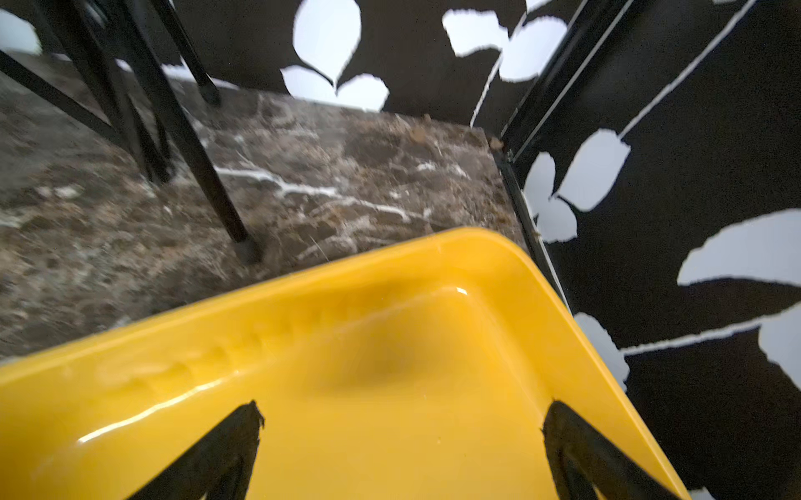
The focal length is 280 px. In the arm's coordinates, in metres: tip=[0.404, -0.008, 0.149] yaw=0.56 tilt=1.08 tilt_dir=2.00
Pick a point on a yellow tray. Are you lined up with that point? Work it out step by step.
Yellow tray: pixel (303, 281)
Spot straight below the gripper: (351, 440)
Gap right in the image ≈ -0.046 m
Gap up in the image ≈ 0.071 m
Image right, in the arm's axes = (cos(yaw), sin(yaw)) = (cos(0.56), sin(0.56)) = (0.847, 0.531)
Image up, in the arm's axes = (-sin(yaw), cos(yaw)) = (-0.531, 0.847)
Move = gap right × image right + gap up × image up = -0.046 × (0.847, 0.531) + 0.071 × (-0.531, 0.847) = (-0.077, 0.036) m
Goal = tip + move = (0.404, -0.008) + (-0.077, 0.036) = (0.327, 0.028) m
Length of the move = √((-0.077)² + 0.036²) = 0.085 m
Lined up (within 0.02 m)? 0.085 ≥ 0.02, so no
